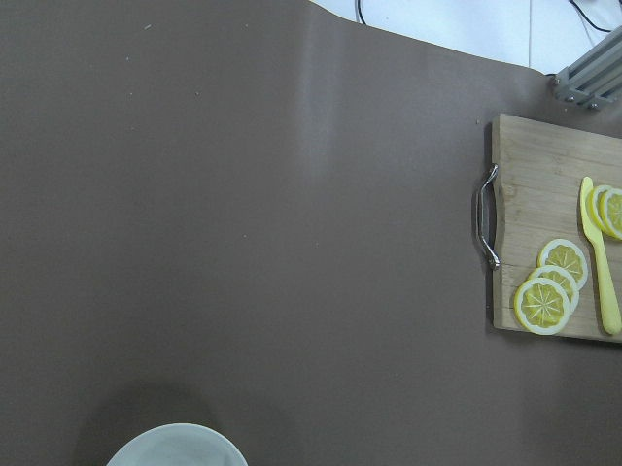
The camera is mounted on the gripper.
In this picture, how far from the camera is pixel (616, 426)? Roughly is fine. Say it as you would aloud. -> forty-seven centimetres
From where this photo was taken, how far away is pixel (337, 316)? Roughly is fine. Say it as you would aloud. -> forty-four centimetres
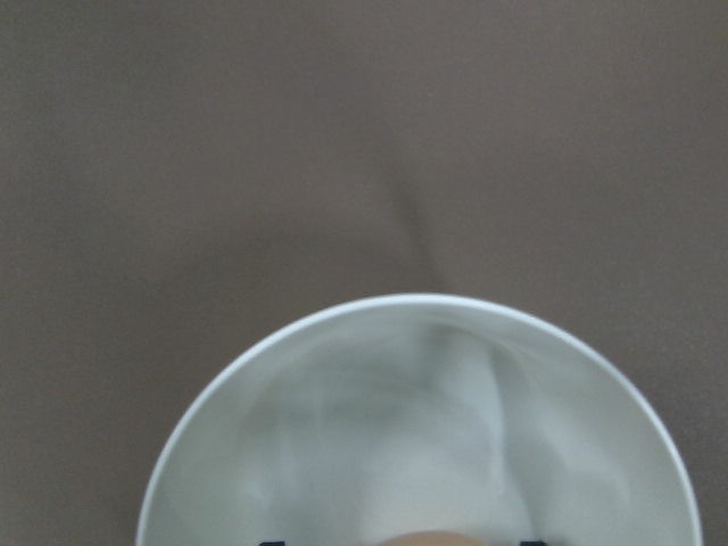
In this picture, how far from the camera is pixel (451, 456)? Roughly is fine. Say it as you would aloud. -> fifteen centimetres
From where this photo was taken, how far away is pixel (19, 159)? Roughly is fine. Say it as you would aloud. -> fifteen centimetres
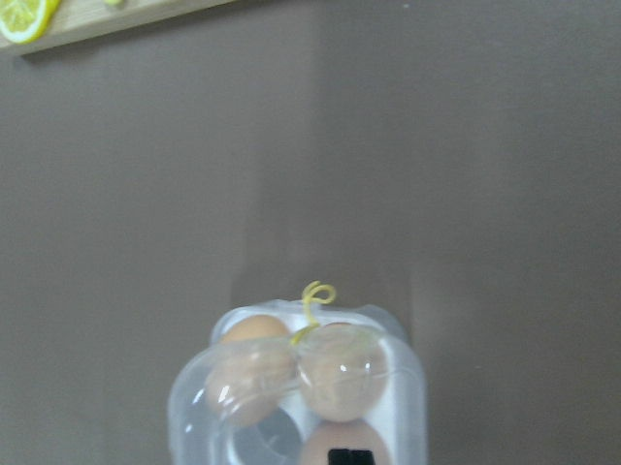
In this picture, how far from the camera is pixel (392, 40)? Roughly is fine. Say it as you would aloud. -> twenty-four centimetres
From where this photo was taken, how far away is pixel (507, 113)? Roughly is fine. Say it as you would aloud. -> twenty-two centimetres
